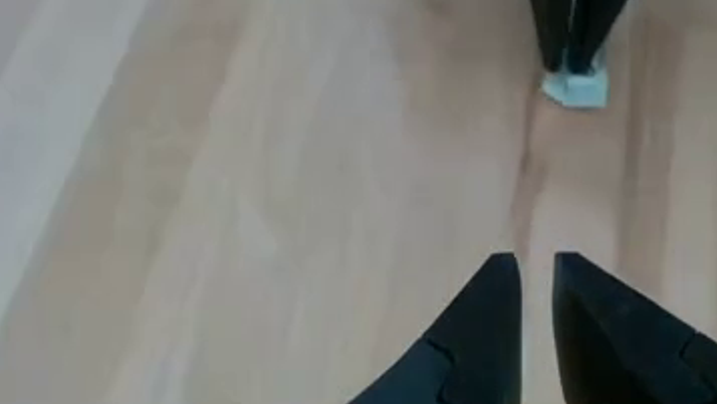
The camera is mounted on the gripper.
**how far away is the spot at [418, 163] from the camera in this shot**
11.2 inches.

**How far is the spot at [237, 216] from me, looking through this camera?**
11.1 inches.

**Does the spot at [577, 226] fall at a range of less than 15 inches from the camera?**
Yes.

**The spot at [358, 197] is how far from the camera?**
11.1 inches.

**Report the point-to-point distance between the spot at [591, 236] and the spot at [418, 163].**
3.2 inches.

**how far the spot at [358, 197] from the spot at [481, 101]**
2.9 inches.

